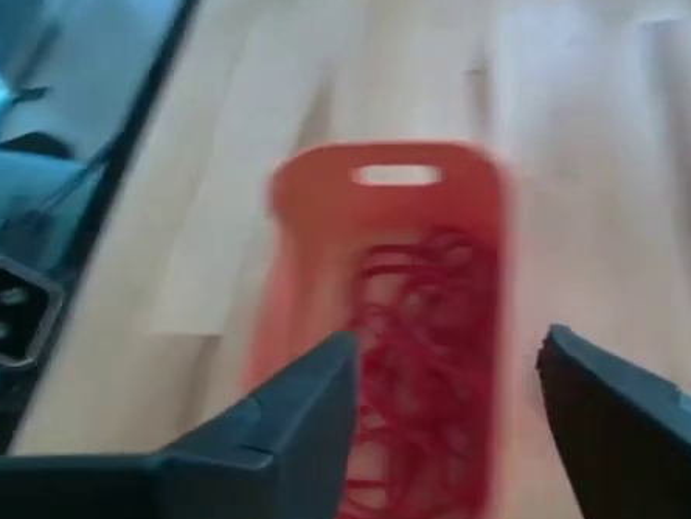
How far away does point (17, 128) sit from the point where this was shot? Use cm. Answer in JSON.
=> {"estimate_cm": 183}
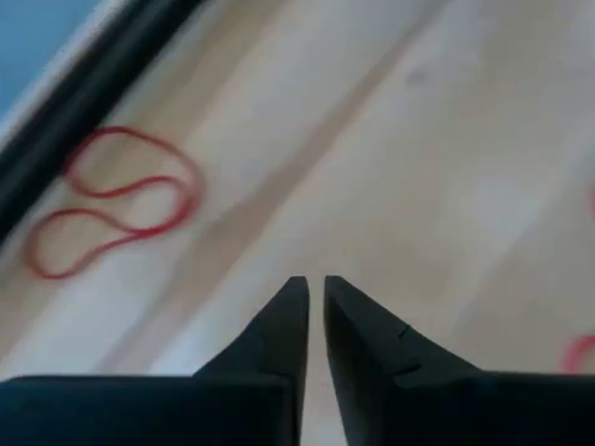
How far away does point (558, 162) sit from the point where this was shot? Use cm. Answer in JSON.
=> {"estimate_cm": 17}
